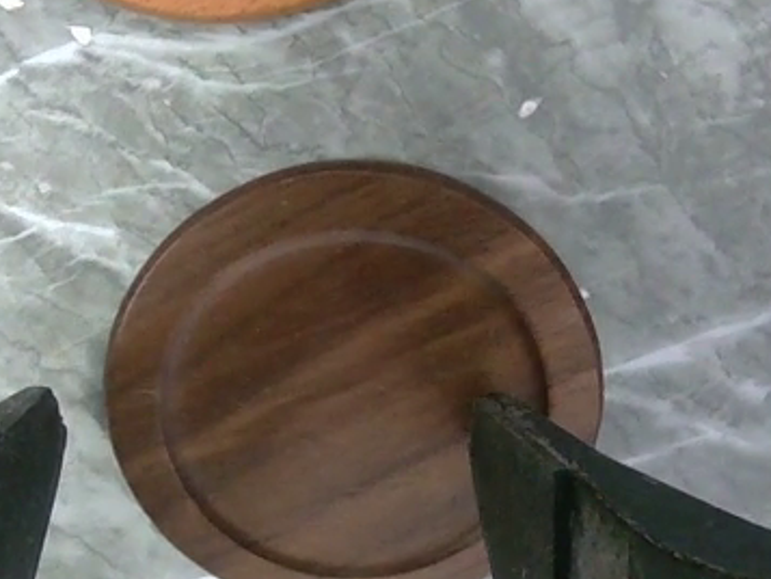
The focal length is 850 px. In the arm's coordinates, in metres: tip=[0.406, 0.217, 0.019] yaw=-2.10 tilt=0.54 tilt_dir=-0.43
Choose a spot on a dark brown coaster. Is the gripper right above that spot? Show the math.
Dark brown coaster: pixel (307, 346)
Spot straight below the gripper: (281, 388)
Gap right in the picture ≈ 0.004 m
Gap up in the picture ≈ 0.008 m
Picture right, in the arm's axes = (cos(yaw), sin(yaw)) = (cos(-2.10), sin(-2.10)) = (-0.505, -0.863)
Picture up, in the arm's axes = (-sin(yaw), cos(yaw)) = (0.863, -0.505)
Move = gap right × picture right + gap up × picture up = 0.004 × (-0.505, -0.863) + 0.008 × (0.863, -0.505) = (0.005, -0.007) m
Goal = tip + move = (0.406, 0.217) + (0.005, -0.007) = (0.411, 0.210) m
Length of the move = √(0.005² + (-0.007)²) = 0.009 m
Lined up (within 0.02 m)? 0.009 < 0.02, so yes
